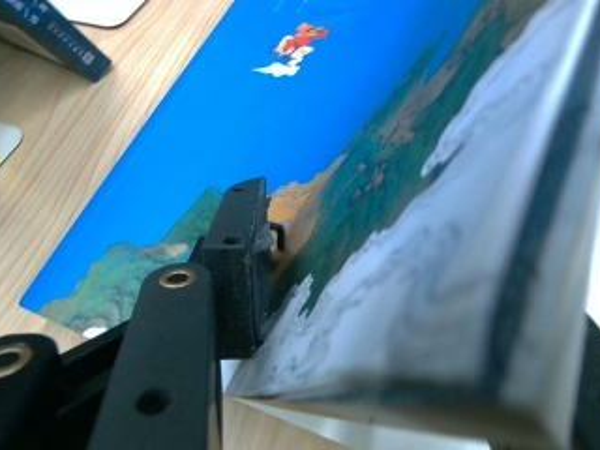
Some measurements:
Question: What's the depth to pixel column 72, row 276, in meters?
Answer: 0.145 meters.

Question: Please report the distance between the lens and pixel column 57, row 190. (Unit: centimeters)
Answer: 18.8 centimeters.

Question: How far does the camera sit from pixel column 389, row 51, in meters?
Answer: 0.157 meters.

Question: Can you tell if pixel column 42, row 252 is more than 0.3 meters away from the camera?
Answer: Nope.

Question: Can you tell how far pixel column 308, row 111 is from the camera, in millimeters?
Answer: 153 millimeters.

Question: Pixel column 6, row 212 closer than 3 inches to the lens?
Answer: Nope.

